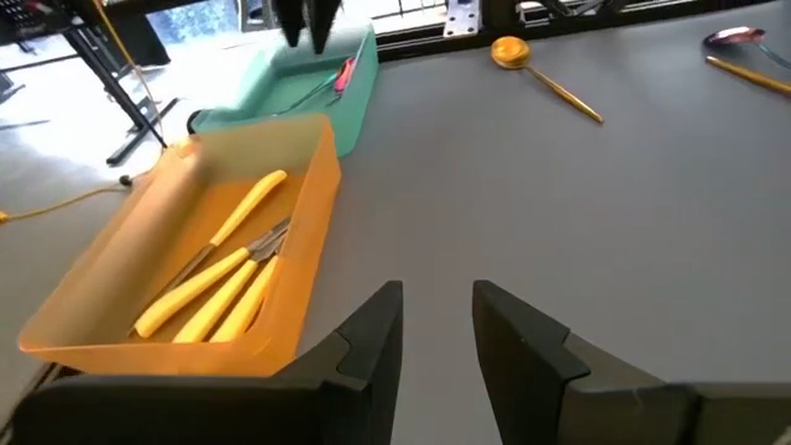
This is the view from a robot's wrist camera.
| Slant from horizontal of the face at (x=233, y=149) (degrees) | 84 |
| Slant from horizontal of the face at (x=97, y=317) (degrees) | 82 |
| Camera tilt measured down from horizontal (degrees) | 45 |
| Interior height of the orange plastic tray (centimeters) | 6.5 |
